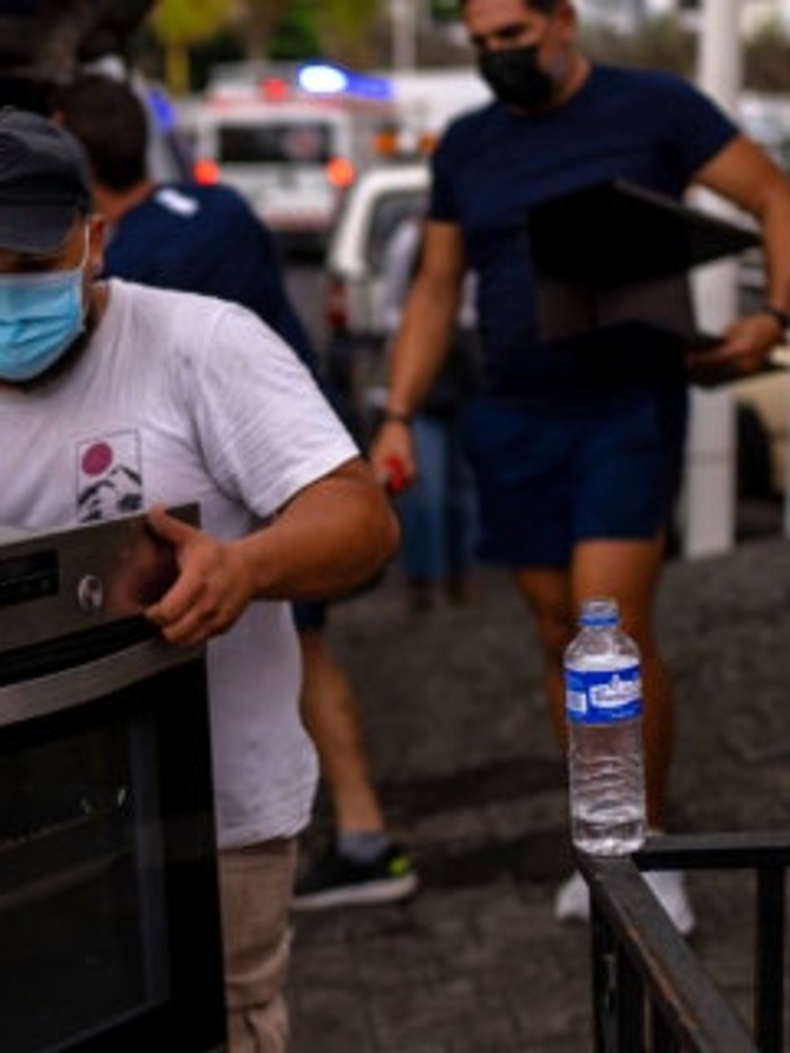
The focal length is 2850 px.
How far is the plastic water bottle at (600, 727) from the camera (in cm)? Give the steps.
Endpoints: (601, 598), (608, 856)
Real size ≈ 33.7 cm
Size in pixels = √((608 - 601)² + (856 - 598)²) = 258 px
Distance = focal length × real size / size in pixels = 2850 × 33.7 / 258 = 372.3 cm
